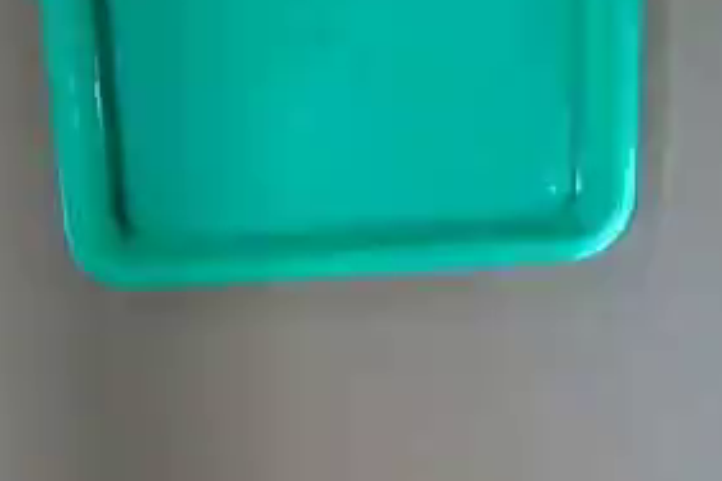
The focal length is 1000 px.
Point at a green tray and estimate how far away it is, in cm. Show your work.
Position in the image: (344, 14)
Edges: (46, 57), (640, 9)
Apparent size = sqrt((640 - 46)^2 + (57 - 9)^2) = 596 px
Physical size ≈ 33.6 cm
Depth = focal length * physical size / apparent size = 1000 * 33.6 / 596 = 56.4 cm
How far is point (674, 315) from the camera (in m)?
0.62
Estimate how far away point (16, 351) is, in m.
0.63
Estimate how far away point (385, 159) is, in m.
0.60
